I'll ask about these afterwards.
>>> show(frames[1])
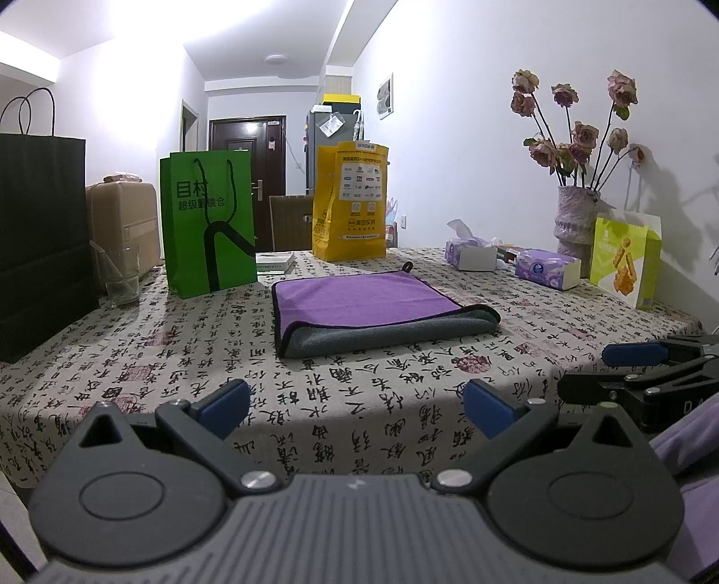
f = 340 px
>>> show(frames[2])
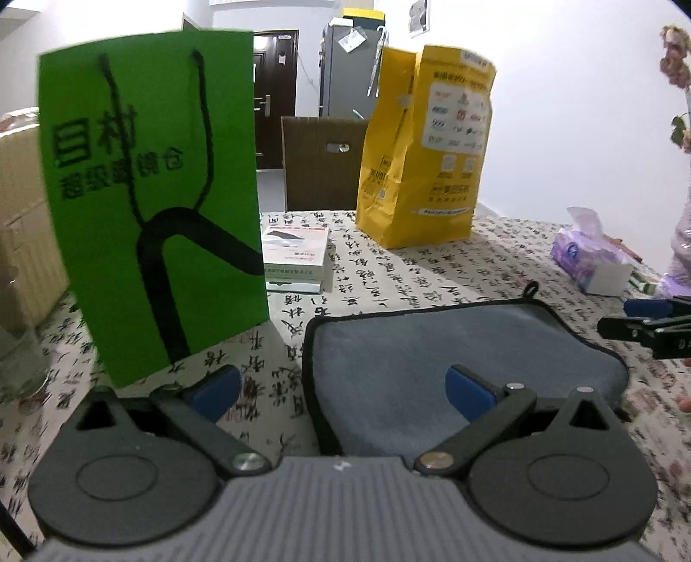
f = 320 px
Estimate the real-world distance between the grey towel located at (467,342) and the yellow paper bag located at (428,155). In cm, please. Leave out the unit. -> 25.5
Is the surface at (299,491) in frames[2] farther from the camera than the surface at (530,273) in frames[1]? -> No.
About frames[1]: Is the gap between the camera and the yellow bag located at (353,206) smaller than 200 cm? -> Yes.
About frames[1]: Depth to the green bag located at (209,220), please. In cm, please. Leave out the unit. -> 56.5
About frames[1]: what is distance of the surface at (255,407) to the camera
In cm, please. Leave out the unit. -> 27.3
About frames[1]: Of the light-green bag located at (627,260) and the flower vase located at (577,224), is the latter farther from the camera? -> Yes.
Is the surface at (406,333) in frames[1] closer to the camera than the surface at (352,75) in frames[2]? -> Yes.
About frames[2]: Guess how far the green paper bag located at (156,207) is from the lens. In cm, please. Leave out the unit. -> 19.6
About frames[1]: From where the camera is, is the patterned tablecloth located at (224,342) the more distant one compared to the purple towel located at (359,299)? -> No.
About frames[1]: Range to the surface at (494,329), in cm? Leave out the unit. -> 43.2
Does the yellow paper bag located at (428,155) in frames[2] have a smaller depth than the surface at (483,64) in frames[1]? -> Yes.
